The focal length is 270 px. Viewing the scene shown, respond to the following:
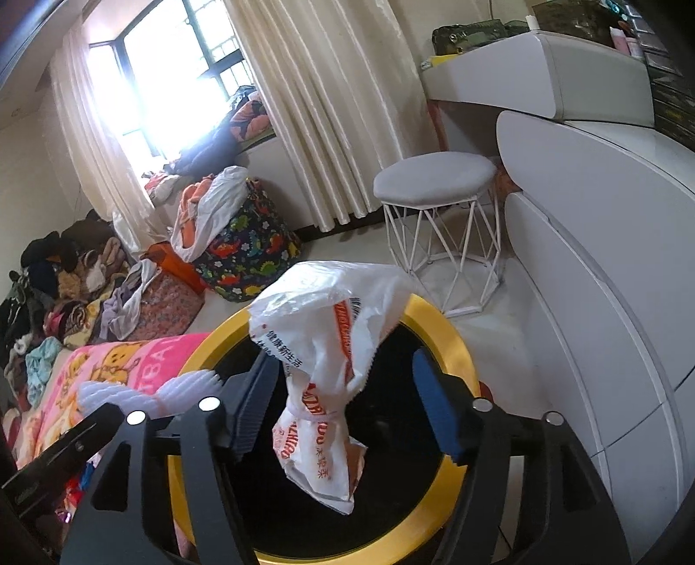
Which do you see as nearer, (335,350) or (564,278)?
(335,350)

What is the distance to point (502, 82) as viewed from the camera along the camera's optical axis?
12.57 inches

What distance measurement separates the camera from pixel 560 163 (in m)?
0.270

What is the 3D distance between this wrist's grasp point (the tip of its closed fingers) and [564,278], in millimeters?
455

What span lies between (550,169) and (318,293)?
44.5 cm

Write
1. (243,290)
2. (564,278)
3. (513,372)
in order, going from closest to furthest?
1. (564,278)
2. (513,372)
3. (243,290)

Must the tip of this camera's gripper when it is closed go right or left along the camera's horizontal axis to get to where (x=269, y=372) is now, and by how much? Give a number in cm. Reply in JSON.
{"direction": "left", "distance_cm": 3.0}

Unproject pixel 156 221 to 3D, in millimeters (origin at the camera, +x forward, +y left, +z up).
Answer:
(1420, 1279, 429)

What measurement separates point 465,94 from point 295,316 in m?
0.770

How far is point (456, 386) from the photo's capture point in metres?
0.085

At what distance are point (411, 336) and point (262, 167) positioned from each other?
1.338m

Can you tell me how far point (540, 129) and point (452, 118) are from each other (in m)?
0.857

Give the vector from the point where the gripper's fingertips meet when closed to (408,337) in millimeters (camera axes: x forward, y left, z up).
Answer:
(87, -51, -7)

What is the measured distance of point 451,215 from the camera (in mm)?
1218

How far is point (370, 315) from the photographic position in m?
0.101

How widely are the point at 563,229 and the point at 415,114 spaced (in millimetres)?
877

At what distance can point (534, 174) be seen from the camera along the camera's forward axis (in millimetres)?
370

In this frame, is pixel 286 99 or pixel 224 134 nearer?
pixel 286 99

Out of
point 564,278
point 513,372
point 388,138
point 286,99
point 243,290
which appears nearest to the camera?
point 564,278

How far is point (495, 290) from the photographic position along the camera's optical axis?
0.808 meters

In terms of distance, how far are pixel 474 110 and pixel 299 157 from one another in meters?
0.835

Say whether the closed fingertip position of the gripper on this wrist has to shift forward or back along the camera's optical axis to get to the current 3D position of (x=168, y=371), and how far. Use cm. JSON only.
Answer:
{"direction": "forward", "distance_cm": 15.6}

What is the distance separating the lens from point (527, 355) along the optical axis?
610 mm

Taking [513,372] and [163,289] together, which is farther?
[163,289]

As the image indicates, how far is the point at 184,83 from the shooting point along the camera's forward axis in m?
1.435

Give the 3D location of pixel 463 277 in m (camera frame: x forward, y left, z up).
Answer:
(0.918, -0.432, 0.028)

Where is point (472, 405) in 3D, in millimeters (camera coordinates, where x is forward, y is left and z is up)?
(73, -41, -39)
